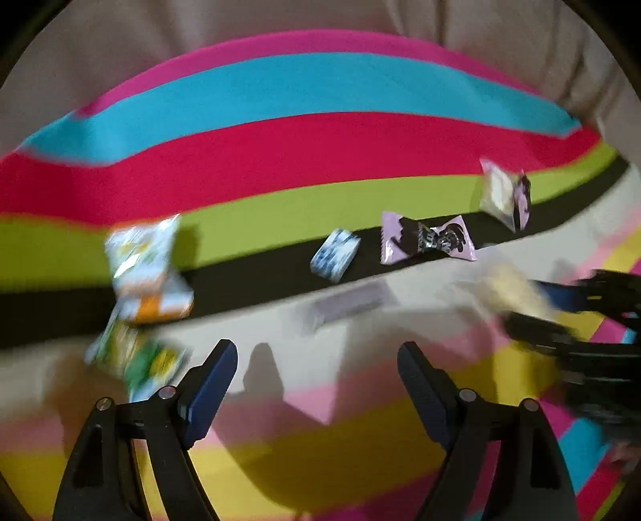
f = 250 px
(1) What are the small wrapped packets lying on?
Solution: A colourful piece of fabric
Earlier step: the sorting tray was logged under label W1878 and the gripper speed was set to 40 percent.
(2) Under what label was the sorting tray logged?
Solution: W1878
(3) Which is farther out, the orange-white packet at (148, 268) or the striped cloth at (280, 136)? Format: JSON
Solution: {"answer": "striped cloth"}
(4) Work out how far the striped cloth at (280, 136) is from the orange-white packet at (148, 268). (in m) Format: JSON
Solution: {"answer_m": 0.137}
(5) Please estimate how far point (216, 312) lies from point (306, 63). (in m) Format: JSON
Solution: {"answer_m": 0.203}
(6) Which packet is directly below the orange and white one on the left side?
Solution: A green, yellow and blue packet
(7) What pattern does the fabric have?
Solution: It has wide stripes in many bright colours.
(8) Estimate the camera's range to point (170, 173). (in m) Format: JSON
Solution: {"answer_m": 0.156}
